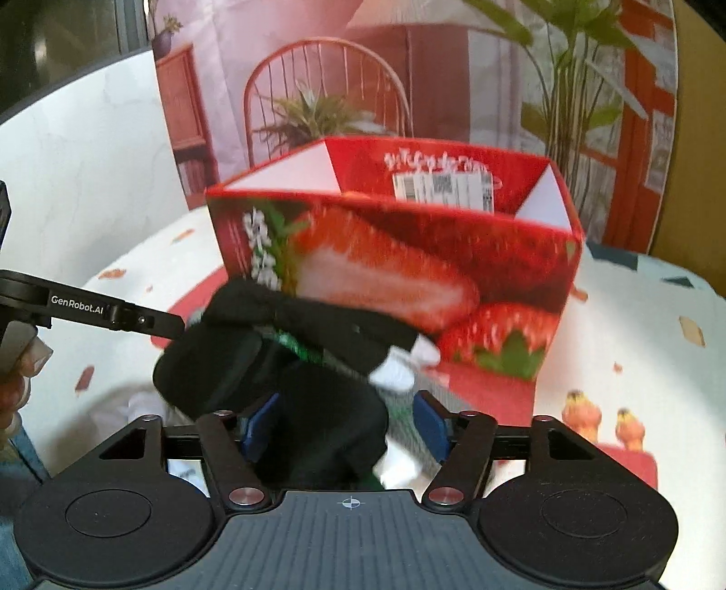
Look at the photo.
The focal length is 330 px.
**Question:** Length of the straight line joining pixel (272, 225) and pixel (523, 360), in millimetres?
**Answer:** around 224 millimetres

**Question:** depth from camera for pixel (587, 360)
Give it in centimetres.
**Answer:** around 24.7 centimetres

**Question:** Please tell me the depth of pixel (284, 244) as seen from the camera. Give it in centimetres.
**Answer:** around 27.3 centimetres

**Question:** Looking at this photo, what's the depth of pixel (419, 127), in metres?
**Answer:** around 0.567 metres

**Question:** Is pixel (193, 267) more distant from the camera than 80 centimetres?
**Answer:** no

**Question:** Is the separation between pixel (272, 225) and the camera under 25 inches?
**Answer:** yes

